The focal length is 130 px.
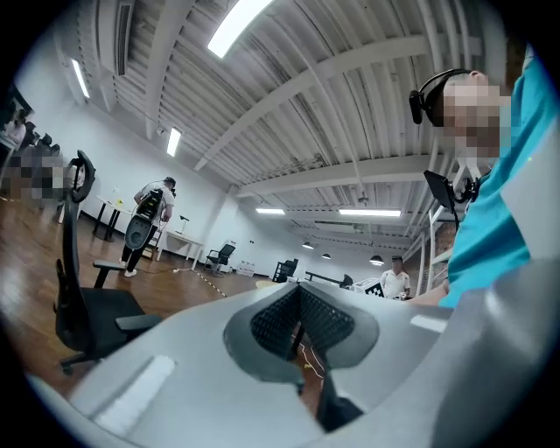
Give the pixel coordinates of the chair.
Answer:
(74, 290)

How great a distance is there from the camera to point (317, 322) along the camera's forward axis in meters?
0.076

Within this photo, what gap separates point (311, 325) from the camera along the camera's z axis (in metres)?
0.080

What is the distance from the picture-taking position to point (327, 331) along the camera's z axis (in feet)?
0.216

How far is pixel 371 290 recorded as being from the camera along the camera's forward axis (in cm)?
26.3

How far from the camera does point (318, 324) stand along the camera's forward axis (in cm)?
7.5

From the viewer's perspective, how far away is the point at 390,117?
127.1 centimetres

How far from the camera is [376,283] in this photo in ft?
0.879
